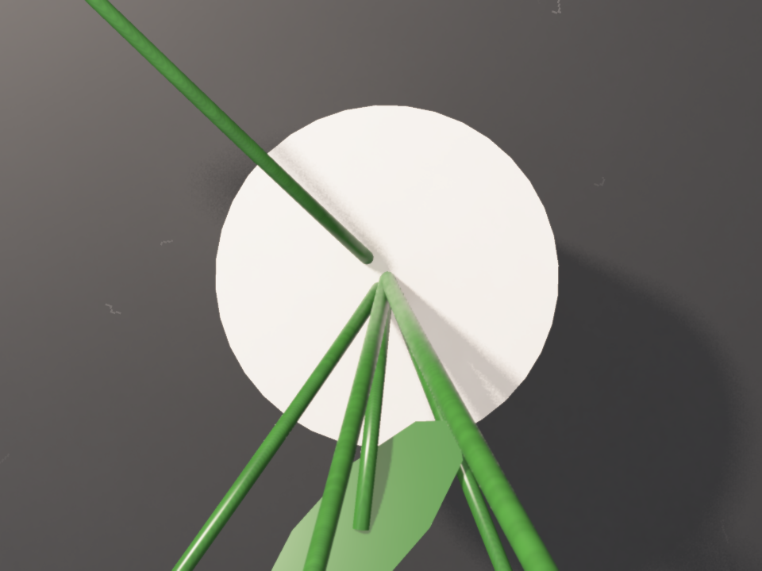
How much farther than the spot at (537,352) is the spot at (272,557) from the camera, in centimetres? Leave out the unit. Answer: 8.6
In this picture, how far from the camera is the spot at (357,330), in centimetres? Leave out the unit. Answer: 40.1
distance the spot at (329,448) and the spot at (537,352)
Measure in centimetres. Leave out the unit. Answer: 11.0
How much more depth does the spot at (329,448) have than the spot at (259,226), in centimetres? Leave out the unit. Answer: 8.6
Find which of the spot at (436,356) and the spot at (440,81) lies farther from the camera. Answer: spot at (440,81)
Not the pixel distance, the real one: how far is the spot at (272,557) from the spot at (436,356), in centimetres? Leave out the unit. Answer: 25.2
